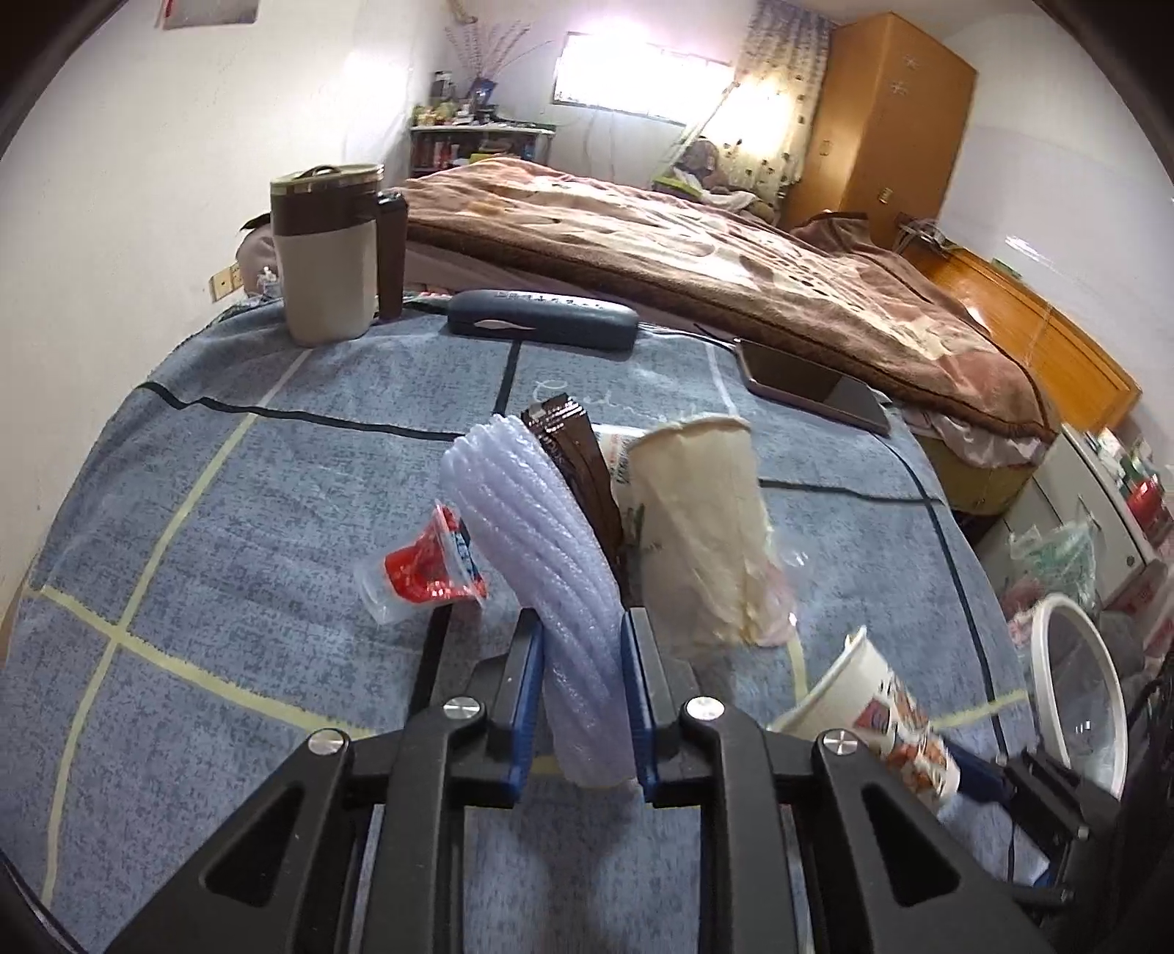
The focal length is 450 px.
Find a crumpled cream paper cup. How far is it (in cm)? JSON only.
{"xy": [705, 529], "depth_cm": 14.8}
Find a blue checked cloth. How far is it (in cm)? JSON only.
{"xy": [257, 514], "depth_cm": 17.8}
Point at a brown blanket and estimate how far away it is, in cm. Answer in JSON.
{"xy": [734, 265], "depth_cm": 87.5}
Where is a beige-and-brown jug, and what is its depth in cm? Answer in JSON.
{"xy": [331, 250], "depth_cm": 23.3}
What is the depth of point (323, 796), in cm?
5.0
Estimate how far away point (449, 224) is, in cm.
54.8
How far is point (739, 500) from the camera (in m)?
0.152
